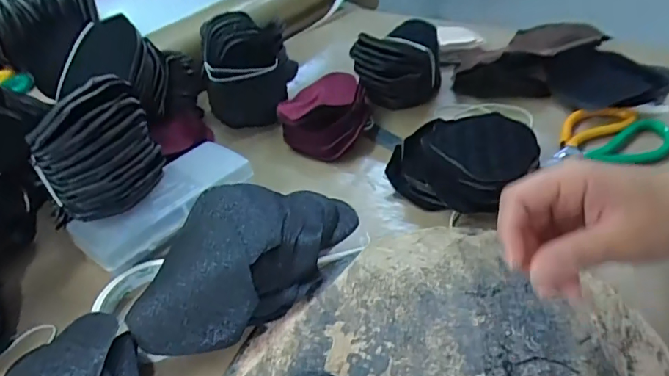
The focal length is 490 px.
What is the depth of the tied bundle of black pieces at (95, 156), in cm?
41.2
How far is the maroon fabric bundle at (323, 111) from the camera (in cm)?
57.8
